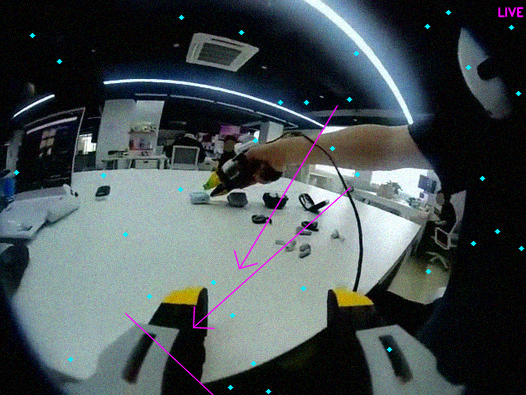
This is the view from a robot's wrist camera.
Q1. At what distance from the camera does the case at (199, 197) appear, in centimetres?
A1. About 41.1 cm from the camera.

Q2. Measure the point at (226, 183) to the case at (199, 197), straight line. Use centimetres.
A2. Around 7.6 cm, point to point.

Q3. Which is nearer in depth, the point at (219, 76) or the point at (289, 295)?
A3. The point at (289, 295), it seems.

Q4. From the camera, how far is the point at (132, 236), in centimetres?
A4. It's about 20.3 cm away.

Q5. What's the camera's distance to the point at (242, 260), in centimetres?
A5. Somewhere near 21.7 cm.

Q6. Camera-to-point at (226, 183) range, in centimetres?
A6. 41.8 cm.

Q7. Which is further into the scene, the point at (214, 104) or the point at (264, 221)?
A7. The farther one is the point at (214, 104).

